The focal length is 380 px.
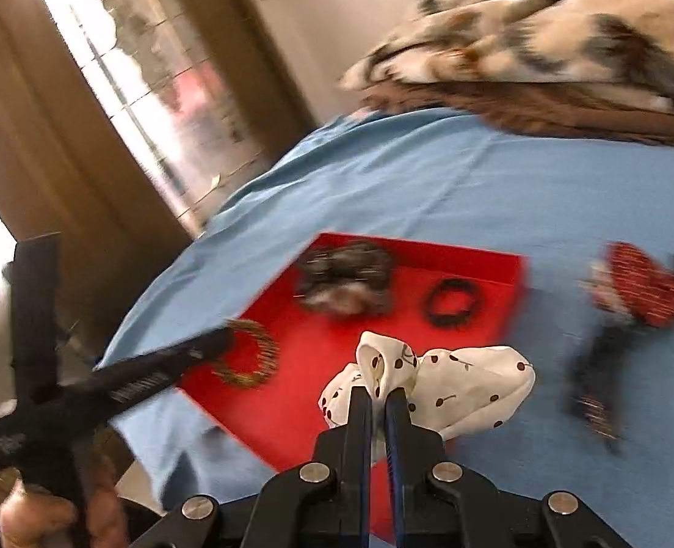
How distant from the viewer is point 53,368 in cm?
14.1

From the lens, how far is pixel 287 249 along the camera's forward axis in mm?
515

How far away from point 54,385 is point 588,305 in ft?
1.18

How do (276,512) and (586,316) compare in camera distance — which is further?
(586,316)

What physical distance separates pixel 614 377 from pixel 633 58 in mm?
416

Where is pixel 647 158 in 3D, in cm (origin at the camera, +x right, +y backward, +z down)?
(39.9, -34.9, -16.2)

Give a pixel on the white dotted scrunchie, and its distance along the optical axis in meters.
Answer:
(469, 379), 0.141 meters

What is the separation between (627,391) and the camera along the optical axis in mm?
186

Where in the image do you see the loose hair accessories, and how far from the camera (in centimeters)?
(656, 291), 19.0 centimeters

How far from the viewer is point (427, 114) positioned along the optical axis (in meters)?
0.62

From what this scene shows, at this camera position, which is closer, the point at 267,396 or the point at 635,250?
the point at 635,250

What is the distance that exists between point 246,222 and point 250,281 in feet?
0.66

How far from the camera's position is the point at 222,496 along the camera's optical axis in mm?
254

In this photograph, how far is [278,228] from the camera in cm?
58.5

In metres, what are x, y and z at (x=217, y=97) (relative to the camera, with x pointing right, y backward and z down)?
(-0.383, -1.048, -0.556)

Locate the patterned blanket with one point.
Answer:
(610,12)

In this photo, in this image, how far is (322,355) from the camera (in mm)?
331

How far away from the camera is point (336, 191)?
0.60 meters

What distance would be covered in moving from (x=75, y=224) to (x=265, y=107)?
703mm

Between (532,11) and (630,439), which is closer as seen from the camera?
(630,439)
